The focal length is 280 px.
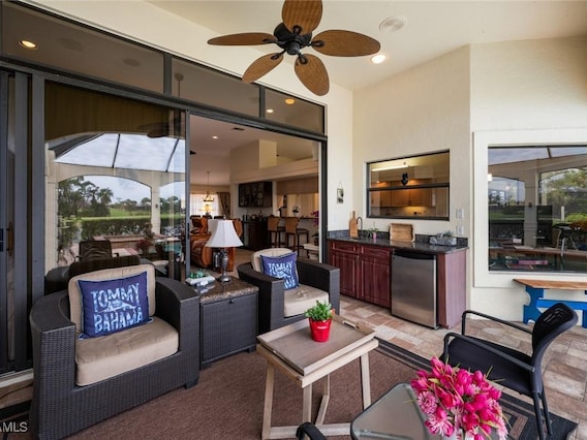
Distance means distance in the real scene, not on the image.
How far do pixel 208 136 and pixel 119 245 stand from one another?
17.4ft

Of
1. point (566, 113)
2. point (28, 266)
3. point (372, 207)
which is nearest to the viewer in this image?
point (28, 266)

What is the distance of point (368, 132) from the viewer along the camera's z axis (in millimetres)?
4820

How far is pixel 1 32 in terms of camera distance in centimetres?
213

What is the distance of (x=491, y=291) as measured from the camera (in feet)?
12.0

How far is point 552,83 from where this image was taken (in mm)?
3442

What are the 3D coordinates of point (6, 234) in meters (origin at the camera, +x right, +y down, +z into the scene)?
(-2.27, 0.12, 2.16)

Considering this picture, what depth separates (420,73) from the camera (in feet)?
13.6

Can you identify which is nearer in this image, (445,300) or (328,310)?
(328,310)

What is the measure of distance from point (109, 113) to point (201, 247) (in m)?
3.67

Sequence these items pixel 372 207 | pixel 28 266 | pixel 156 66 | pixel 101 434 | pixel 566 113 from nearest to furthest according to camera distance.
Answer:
pixel 101 434 < pixel 28 266 < pixel 156 66 < pixel 566 113 < pixel 372 207

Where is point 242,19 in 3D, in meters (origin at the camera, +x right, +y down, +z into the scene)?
(-0.57, -2.22, 3.07)

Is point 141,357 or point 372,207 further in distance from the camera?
point 372,207

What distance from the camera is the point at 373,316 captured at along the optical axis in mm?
3692

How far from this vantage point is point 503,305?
3.63 meters

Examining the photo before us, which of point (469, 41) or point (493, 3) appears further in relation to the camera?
point (469, 41)

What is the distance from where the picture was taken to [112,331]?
6.77 ft

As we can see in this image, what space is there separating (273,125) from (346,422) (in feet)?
10.9

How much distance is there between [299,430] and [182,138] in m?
2.85

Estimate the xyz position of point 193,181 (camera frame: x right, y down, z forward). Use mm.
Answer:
(-4269, -1657, 11864)

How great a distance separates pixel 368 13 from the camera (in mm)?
2999

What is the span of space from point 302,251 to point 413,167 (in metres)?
4.21

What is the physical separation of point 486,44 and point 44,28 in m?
4.74
